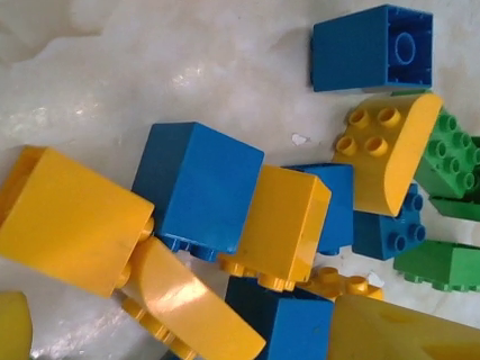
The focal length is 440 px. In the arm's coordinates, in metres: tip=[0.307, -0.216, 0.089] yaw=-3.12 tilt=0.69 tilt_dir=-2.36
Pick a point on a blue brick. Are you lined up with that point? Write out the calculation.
Blue brick: pixel (198, 173)
Spot straight below the gripper: (105, 270)
Offset right in the image ~ 0.032 m
Offset up in the image ~ 0.028 m
Image right, in the arm's axes = (cos(yaw), sin(yaw)) = (cos(-3.12), sin(-3.12)) = (-1.000, -0.022)
Image up, in the arm's axes = (-sin(yaw), cos(yaw)) = (0.022, -1.000)
Move = offset right * image right + offset up * image up = 0.032 * (-1.000, -0.022) + 0.028 * (0.022, -1.000) = (-0.031, -0.029) m
Goal = tip + move = (0.307, -0.216) + (-0.031, -0.029) = (0.276, -0.245) m
Length of the move = sqrt((-0.031)**2 + (-0.029)**2) = 0.042 m
Lined up (within 0.02 m)? 0.042 >= 0.02, so no
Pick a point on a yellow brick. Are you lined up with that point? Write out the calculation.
Yellow brick: pixel (57, 218)
Spot straight below the gripper: (105, 270)
Offset right in the image ~ -0.014 m
Offset up in the image ~ 0.016 m
Image right, in the arm's axes = (cos(yaw), sin(yaw)) = (cos(-3.12), sin(-3.12)) = (-1.000, -0.022)
Image up, in the arm's axes = (-sin(yaw), cos(yaw)) = (0.022, -1.000)
Move = offset right * image right + offset up * image up = -0.014 * (-1.000, -0.022) + 0.016 * (0.022, -1.000) = (0.014, -0.016) m
Goal = tip + move = (0.307, -0.216) + (0.014, -0.016) = (0.321, -0.232) m
Length of the move = sqrt(0.014**2 + (-0.016)**2) = 0.021 m
Lined up (within 0.02 m)? 0.021 >= 0.02, so no
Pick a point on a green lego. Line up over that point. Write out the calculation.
Green lego: pixel (452, 266)
Spot straight below the gripper: (105, 270)
Offset right in the image ~ 0.186 m
Offset up in the image ~ -0.021 m
Image right, in the arm's axes = (cos(yaw), sin(yaw)) = (cos(-3.12), sin(-3.12)) = (-1.000, -0.022)
Image up, in the arm's axes = (-sin(yaw), cos(yaw)) = (0.022, -1.000)
Move = offset right * image right + offset up * image up = 0.186 * (-1.000, -0.022) + (-0.021) * (0.022, -1.000) = (-0.186, 0.017) m
Goal = tip + move = (0.307, -0.216) + (-0.186, 0.017) = (0.121, -0.199) m
Length of the move = sqrt((-0.186)**2 + 0.017**2) = 0.187 m
Already lined up (within 0.02 m)? 0.187 >= 0.02, so no
